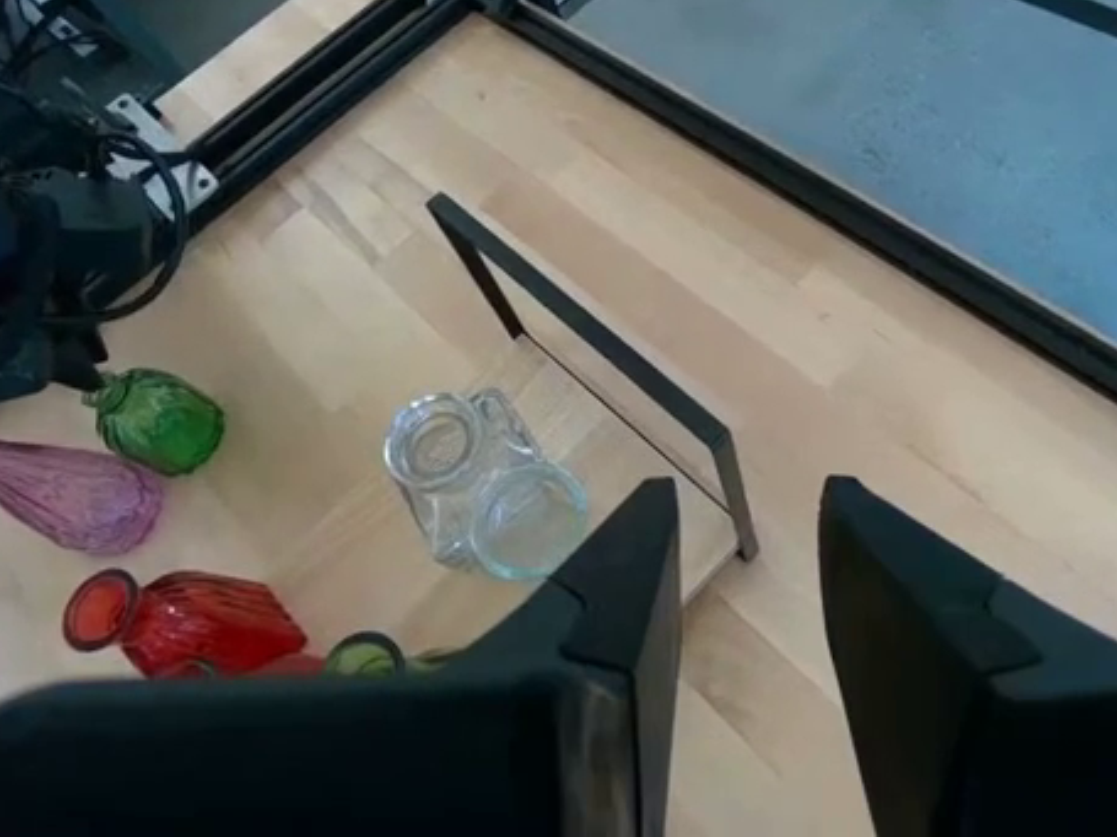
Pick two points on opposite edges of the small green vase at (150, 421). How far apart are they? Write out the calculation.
True span ~ 6.1 cm
Edge pixels: (132, 458), (173, 376)
Span in pixels = sqrt((173 - 132)**2 + (458 - 376)**2) = 92 px
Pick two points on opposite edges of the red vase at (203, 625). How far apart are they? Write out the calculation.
True span ~ 11.2 cm
Edge pixels: (64, 621), (300, 628)
Span in pixels = sqrt((300 - 64)**2 + (628 - 621)**2) = 236 px
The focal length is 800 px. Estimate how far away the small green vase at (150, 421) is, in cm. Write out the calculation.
Depth = focal length * true span / span in pixels = 800 * 6.1 / 92 = 53.0 cm
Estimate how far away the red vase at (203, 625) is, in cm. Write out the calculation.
Depth = focal length * true span / span in pixels = 800 * 11.2 / 236 = 38.0 cm
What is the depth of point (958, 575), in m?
0.08
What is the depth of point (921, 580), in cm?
7.5
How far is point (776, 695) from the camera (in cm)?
43.1
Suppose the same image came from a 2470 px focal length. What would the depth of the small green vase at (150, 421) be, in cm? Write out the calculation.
Depth = focal length * true span / span in pixels = 2470 * 6.1 / 92 = 163.8 cm
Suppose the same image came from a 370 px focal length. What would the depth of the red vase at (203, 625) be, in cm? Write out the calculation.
Depth = focal length * true span / span in pixels = 370 * 11.2 / 236 = 17.6 cm
